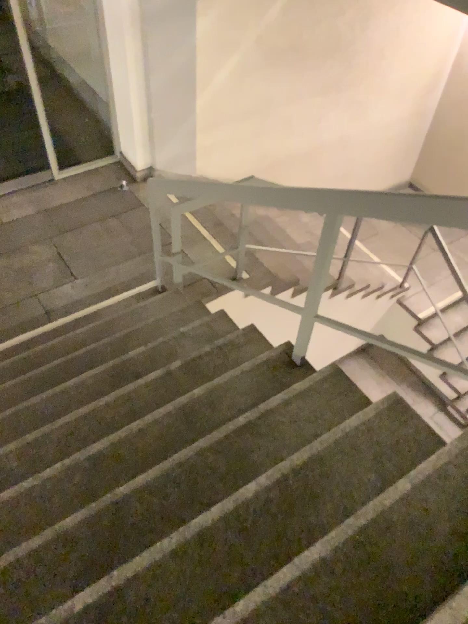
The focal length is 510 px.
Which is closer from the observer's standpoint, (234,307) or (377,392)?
(377,392)

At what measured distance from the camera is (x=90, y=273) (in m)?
4.02

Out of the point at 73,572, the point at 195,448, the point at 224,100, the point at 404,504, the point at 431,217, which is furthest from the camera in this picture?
the point at 224,100

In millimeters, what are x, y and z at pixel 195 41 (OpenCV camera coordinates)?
(-314, -2178, 4215)

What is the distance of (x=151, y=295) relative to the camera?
3.72 metres

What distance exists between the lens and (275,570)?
4.74 ft

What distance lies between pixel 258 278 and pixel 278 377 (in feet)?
7.26

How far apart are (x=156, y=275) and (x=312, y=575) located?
2.44 m

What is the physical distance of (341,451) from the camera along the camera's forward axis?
1.74 metres

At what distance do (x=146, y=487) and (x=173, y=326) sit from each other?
1363 millimetres

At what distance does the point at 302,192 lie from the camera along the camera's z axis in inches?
70.4

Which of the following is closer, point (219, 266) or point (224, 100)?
point (219, 266)

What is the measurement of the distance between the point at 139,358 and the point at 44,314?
1.27 m

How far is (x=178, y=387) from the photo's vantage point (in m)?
2.37

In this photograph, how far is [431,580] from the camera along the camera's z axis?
1.33 m

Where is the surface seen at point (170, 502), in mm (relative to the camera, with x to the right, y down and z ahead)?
(-214, 673, 1750)

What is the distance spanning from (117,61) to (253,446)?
339 centimetres

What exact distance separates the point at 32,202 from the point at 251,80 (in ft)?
7.65

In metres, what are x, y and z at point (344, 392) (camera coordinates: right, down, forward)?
(0.45, 0.35, 2.08)

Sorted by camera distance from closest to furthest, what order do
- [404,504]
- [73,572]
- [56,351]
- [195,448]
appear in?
[404,504], [73,572], [195,448], [56,351]

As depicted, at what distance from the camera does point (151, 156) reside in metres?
4.72

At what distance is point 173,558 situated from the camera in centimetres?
148

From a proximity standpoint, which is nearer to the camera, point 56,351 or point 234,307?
point 56,351
